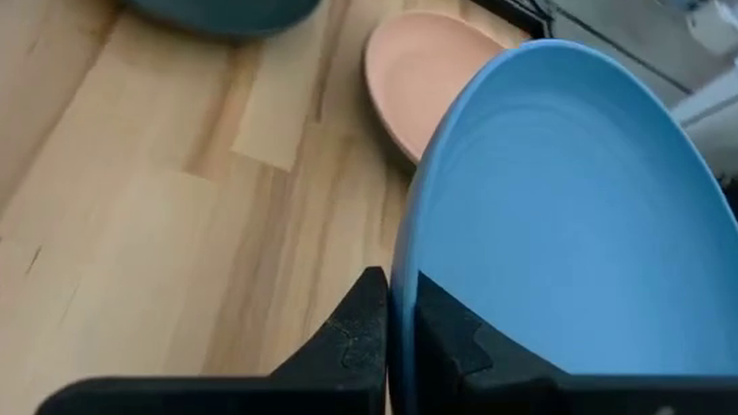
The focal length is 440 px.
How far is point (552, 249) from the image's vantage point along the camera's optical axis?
16.1cm

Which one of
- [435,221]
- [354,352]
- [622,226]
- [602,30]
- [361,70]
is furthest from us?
[602,30]

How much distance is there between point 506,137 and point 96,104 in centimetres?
23.3

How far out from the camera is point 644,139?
186 mm

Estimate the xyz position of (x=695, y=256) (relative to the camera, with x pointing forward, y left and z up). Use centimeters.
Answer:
(18.9, -13.9, -2.1)

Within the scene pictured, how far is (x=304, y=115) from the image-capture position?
320mm

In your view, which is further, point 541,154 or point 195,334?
point 195,334

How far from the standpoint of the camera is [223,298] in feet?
0.783

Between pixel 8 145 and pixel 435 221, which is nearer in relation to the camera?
pixel 435 221

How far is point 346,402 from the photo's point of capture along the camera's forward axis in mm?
35

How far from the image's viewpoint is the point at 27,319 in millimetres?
193

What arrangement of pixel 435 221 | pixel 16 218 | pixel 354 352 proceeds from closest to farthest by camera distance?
pixel 354 352, pixel 435 221, pixel 16 218

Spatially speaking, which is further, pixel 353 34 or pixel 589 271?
pixel 353 34

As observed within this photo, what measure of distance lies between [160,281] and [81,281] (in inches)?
1.41

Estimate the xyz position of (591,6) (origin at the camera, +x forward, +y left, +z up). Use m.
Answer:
(2.925, -1.467, 1.331)

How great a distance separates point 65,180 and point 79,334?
8.2 cm

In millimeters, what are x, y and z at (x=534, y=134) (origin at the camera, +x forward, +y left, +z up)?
(159, -59, 26)

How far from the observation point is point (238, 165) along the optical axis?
0.278m

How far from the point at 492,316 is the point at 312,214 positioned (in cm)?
17.2

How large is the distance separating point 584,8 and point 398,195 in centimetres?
312.7

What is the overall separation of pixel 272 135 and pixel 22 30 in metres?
0.156

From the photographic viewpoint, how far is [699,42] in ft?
11.927

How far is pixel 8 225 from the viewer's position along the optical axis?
205 millimetres
